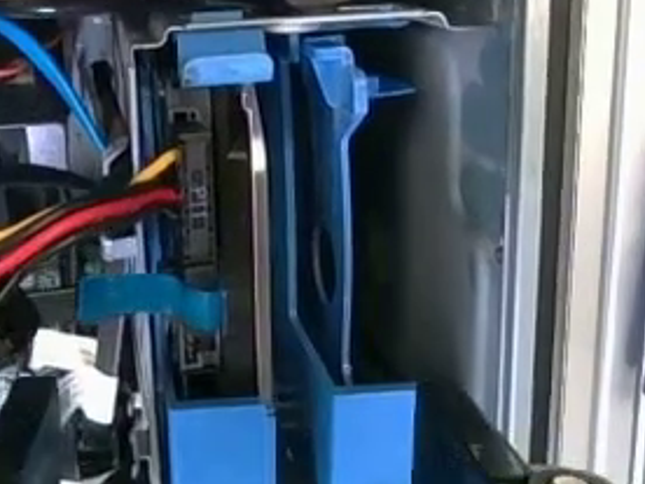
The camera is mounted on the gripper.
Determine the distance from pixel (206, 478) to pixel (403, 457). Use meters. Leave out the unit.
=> 0.04
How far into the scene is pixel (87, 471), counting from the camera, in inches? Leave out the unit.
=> 11
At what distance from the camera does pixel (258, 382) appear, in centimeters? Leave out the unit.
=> 19
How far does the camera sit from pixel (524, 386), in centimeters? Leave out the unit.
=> 19
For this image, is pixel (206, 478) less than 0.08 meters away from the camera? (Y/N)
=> N
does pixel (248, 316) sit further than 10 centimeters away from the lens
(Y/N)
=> Y
